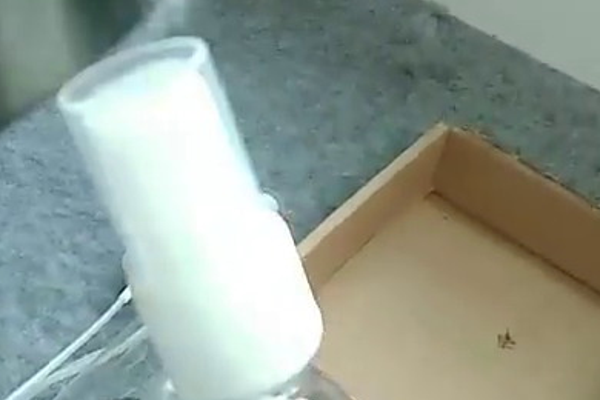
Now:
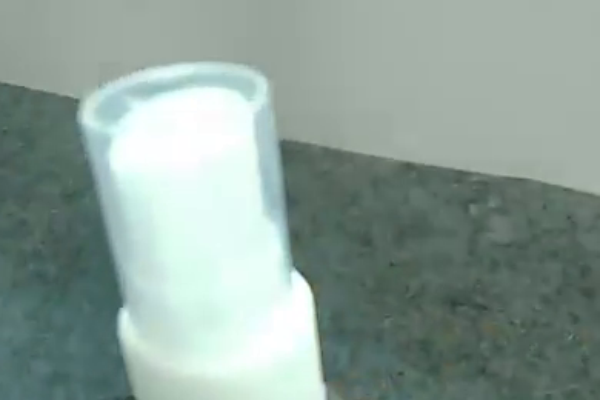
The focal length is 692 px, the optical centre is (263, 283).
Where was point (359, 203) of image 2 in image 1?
[551, 98]
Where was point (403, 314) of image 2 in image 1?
[563, 164]
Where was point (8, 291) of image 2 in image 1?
[304, 63]
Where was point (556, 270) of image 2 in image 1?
out of view
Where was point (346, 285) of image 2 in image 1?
[530, 137]
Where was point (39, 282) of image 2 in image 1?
[324, 65]
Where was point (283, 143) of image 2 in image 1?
[508, 49]
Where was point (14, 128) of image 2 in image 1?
out of view
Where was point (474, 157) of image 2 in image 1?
out of view
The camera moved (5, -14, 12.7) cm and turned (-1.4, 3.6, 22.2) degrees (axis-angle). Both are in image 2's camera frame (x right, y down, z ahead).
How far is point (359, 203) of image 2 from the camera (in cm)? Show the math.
In image 1: (551, 98)
Lens distortion: small
With the camera's turn undone = (551, 98) rotated by (1.4, -3.6, -22.2) degrees = (412, -2)
Parallax in y = -2 - 203 = -205 px
Pixels from centre = -2 - 283 = -285 px
Depth = (focal length × move down - pixels from centre × move ahead) / parallax = (692 × (-14) - (-285) × 12.7) / (-205) = (-9688 - (-3619.5)) / (-205) = -6068.5 / (-205) = 29.6 cm
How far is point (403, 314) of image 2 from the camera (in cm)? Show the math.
In image 1: (563, 164)
Lens distortion: small
With the camera's turn undone = (563, 164) rotated by (1.4, -3.6, -22.2) degrees = (447, 55)
Parallax in y = 55 - 314 = -259 px
Pixels from centre = 55 - 283 = -228 px
Depth = (focal length × move down - pixels from centre × move ahead) / parallax = (692 × (-14) - (-228) × 12.7) / (-259) = (-9688 - (-2895.6)) / (-259) = -6792.4 / (-259) = 26.2 cm
